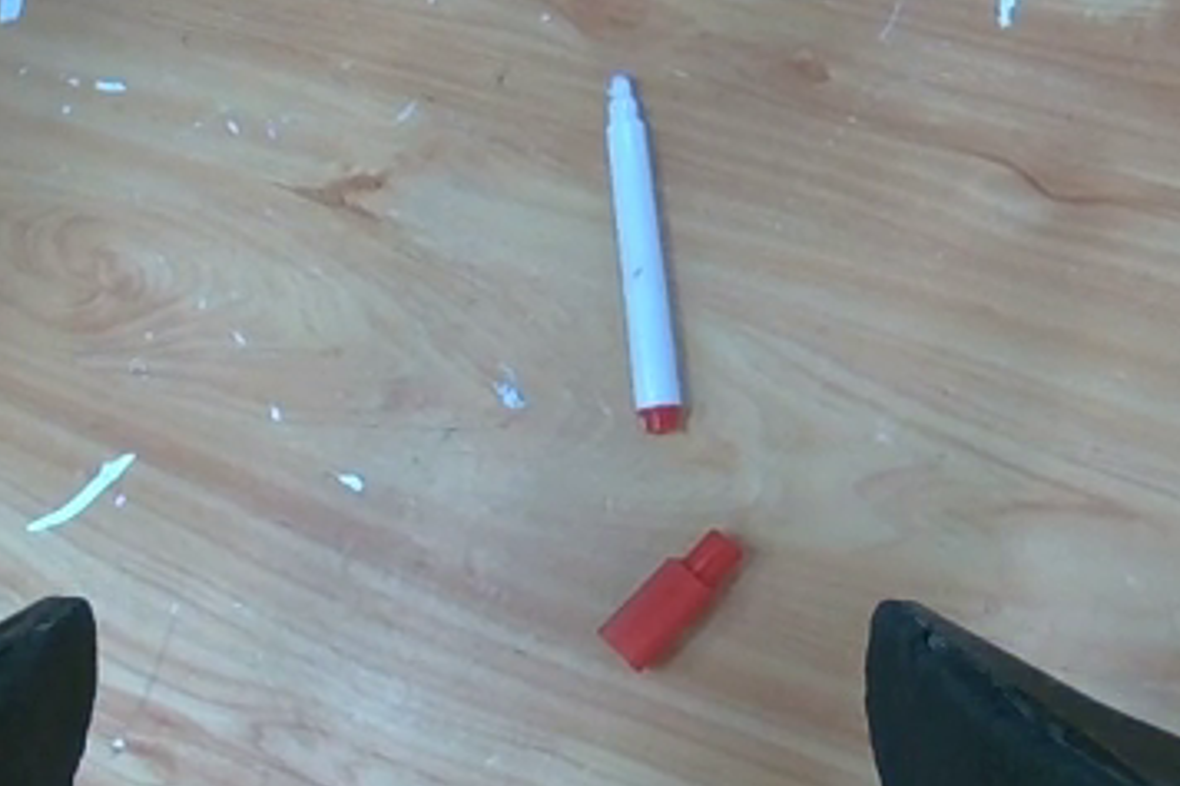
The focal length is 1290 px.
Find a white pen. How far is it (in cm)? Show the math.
Position in the image: (648, 310)
Edges: (618, 74), (663, 433)
Size in pixels = sqrt((663 - 618)^2 + (433 - 74)^2) = 362 px
Real size: about 8.3 cm
Distance from the camera = focal length * real size / size in pixels = 1290 * 8.3 / 362 = 29.6 cm
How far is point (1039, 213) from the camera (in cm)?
27.5
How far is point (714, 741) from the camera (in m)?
0.278
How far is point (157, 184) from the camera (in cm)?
32.8
